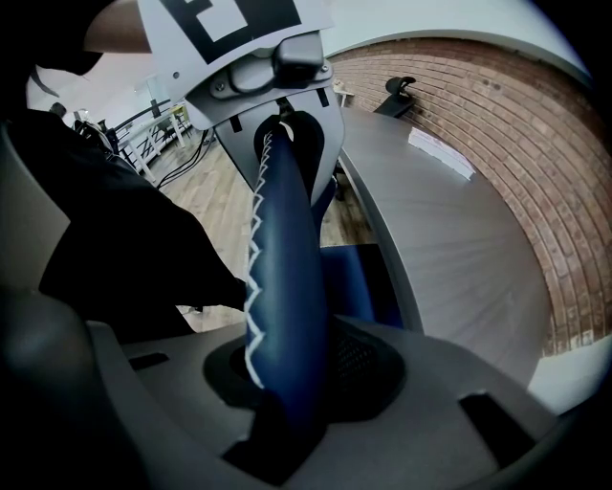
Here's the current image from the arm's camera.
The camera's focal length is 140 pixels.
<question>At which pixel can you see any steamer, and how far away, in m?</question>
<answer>I can't tell, because I don't see any steamer.</answer>
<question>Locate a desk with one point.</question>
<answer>(430, 220)</answer>
